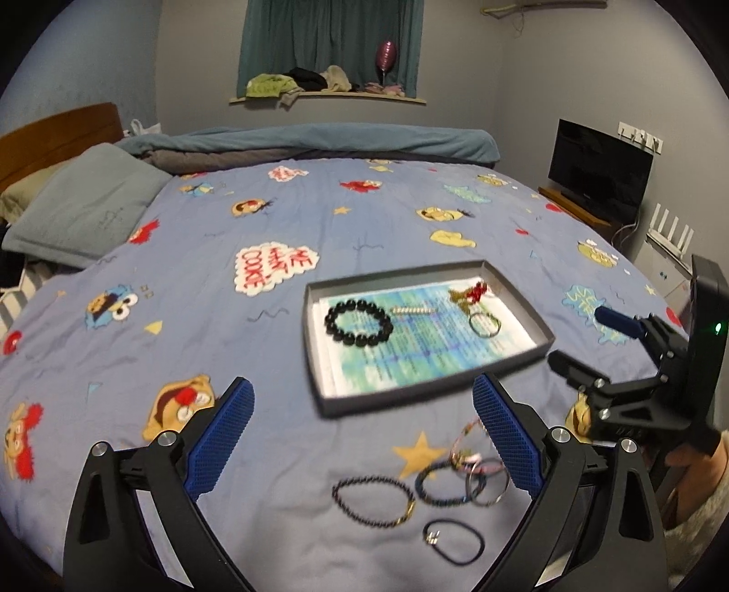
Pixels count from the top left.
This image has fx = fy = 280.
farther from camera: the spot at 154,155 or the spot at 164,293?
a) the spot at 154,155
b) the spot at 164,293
a
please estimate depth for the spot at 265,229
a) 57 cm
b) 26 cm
a
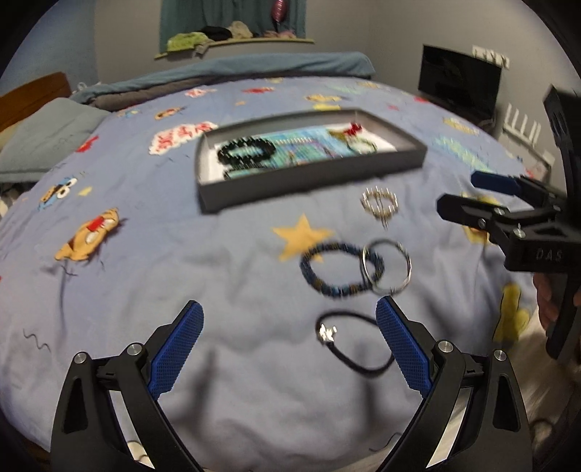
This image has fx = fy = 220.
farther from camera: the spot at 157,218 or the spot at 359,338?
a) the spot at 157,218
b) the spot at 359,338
a
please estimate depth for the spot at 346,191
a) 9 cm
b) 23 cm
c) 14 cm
b
